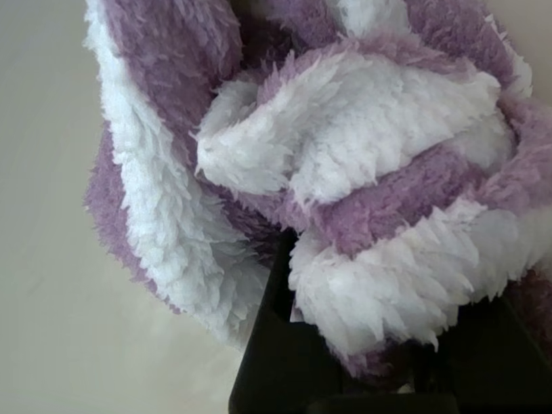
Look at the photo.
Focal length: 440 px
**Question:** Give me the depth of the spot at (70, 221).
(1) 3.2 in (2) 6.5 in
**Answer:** 2

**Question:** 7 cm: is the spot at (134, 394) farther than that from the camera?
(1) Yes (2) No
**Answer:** 1

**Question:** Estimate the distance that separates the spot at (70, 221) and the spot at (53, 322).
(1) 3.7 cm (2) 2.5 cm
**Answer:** 1

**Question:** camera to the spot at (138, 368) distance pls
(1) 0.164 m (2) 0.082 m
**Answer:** 1

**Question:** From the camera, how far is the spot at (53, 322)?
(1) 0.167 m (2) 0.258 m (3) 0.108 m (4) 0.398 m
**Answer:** 1

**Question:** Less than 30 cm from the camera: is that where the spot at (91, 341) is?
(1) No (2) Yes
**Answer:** 2

